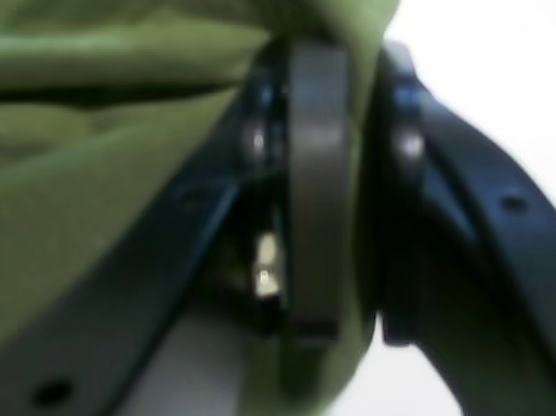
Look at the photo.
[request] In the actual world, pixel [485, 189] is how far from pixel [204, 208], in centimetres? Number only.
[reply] 3
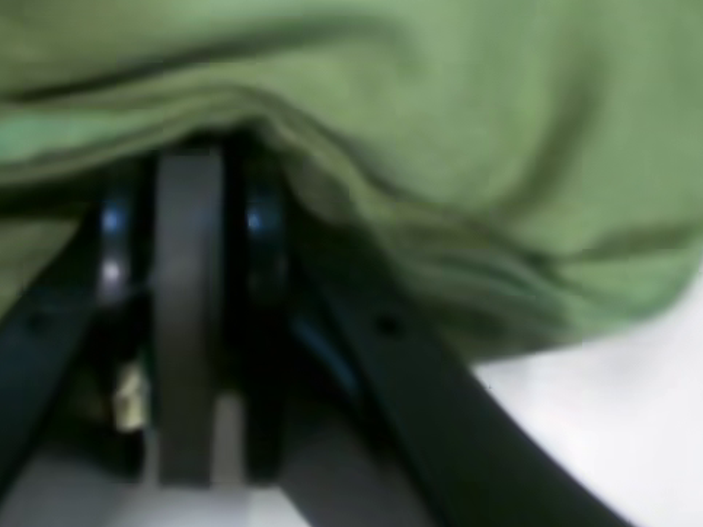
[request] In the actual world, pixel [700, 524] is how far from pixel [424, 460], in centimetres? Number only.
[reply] 11
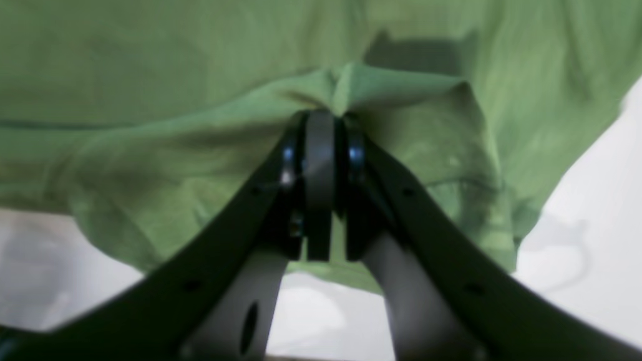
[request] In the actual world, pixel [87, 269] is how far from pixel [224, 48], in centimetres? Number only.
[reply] 18
